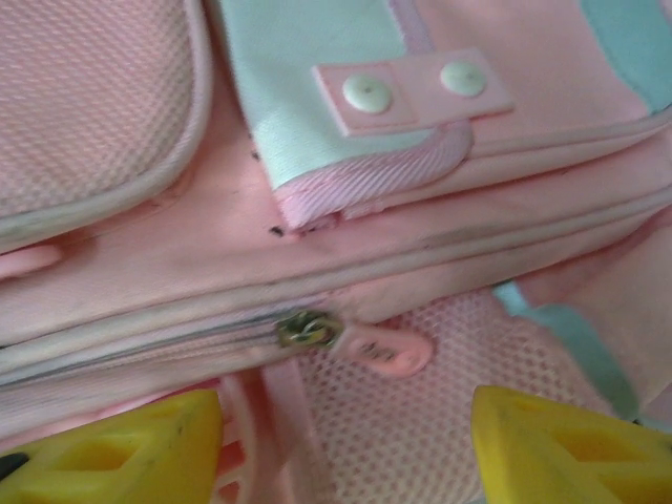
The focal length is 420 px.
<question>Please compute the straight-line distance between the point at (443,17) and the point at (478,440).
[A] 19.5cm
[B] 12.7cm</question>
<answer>B</answer>
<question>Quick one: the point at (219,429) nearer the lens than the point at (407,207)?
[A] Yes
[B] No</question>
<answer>A</answer>
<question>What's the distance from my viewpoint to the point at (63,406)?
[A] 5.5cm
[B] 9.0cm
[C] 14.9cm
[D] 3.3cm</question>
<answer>B</answer>
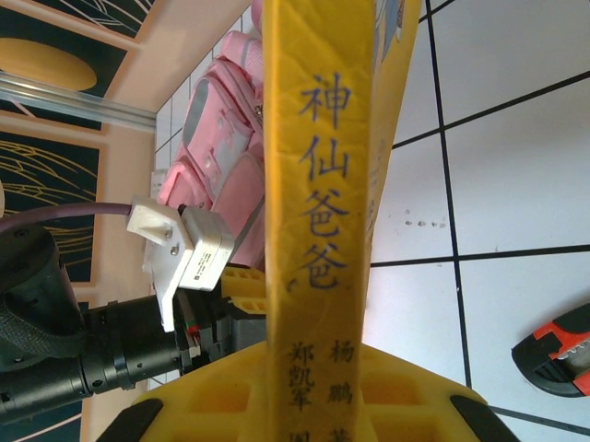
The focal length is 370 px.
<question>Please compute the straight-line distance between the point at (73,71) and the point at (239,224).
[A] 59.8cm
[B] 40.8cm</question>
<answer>A</answer>
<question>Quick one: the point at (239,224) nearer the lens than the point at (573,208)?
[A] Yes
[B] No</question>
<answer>B</answer>
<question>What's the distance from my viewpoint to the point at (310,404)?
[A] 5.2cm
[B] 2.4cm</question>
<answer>A</answer>
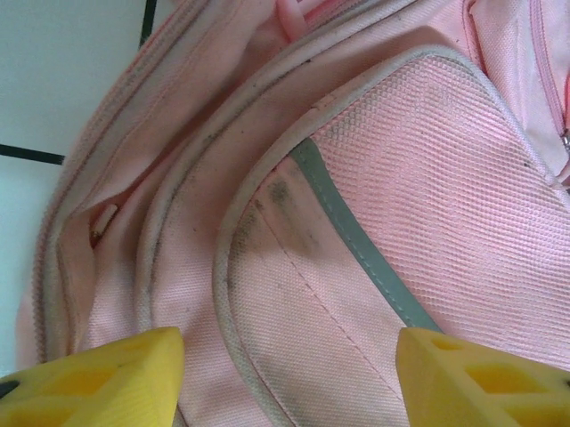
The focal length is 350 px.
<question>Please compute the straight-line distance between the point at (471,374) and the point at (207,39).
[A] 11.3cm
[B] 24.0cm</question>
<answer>A</answer>
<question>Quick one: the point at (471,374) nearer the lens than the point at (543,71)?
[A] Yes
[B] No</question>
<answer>A</answer>
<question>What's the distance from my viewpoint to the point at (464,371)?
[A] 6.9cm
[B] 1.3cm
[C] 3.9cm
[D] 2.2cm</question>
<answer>A</answer>
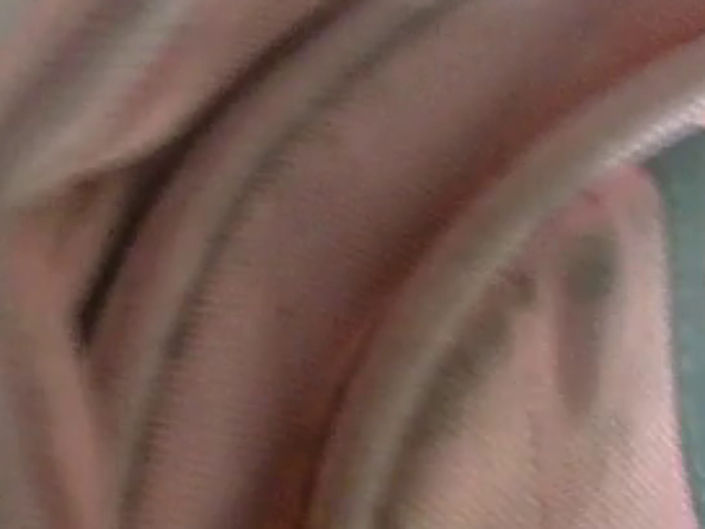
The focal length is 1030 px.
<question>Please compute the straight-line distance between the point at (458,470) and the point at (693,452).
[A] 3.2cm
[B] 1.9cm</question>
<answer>A</answer>
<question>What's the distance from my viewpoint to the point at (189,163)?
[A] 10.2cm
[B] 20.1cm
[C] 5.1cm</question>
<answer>A</answer>
